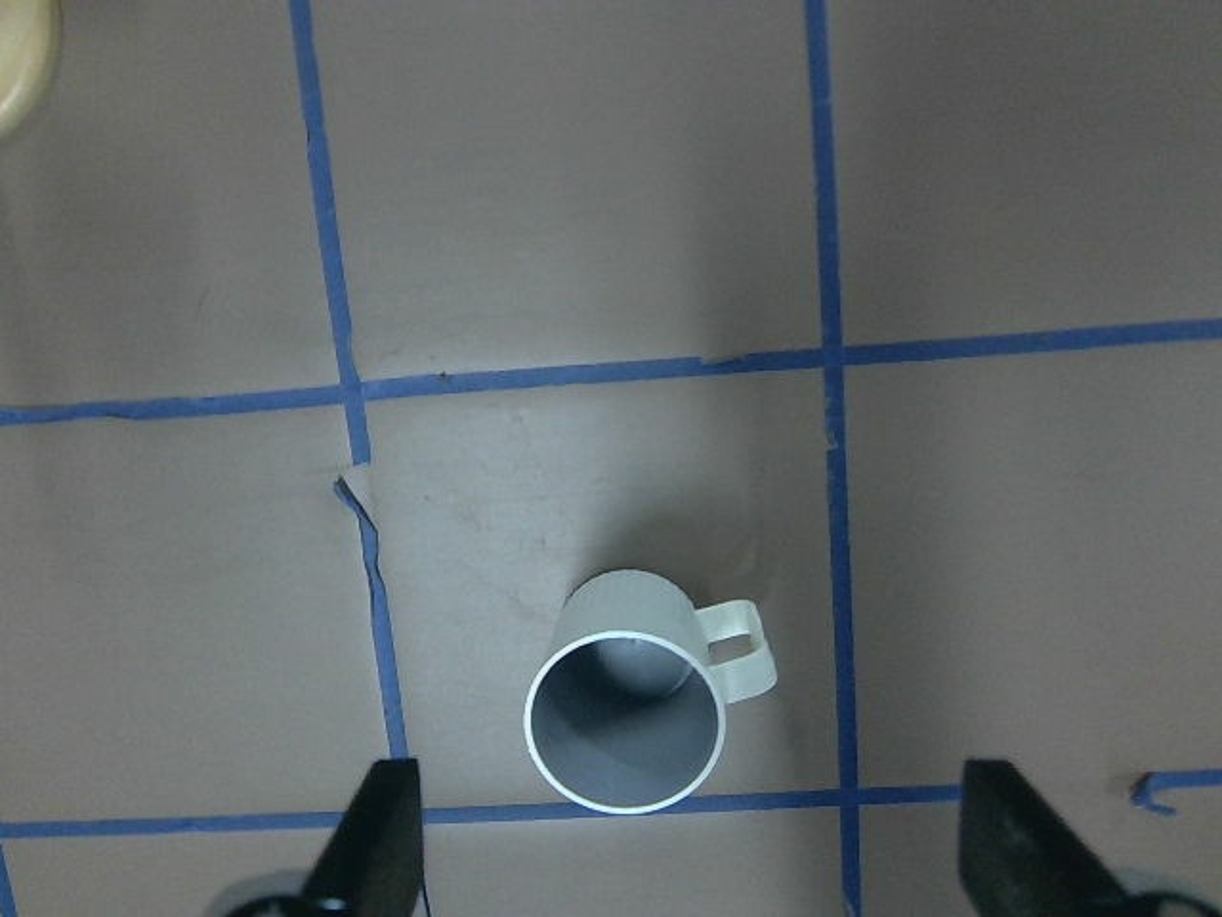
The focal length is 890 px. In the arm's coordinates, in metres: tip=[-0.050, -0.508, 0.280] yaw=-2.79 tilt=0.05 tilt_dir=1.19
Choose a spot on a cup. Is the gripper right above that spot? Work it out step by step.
Cup: pixel (631, 696)
Where the gripper would land: (663, 489)
Gap right in the image ≈ -0.019 m
Gap up in the image ≈ -0.109 m
Image right, in the arm's axes = (cos(yaw), sin(yaw)) = (cos(-2.79), sin(-2.79)) = (-0.939, -0.344)
Image up, in the arm's axes = (-sin(yaw), cos(yaw)) = (0.344, -0.939)
Move = gap right × image right + gap up × image up = -0.019 × (-0.939, -0.344) + (-0.109) × (0.344, -0.939) = (-0.020, 0.109) m
Goal = tip + move = (-0.050, -0.508) + (-0.020, 0.109) = (-0.070, -0.399) m
Length of the move = √((-0.020)² + 0.109²) = 0.111 m
Lined up (within 0.02 m)? 0.111 ≥ 0.02, so no
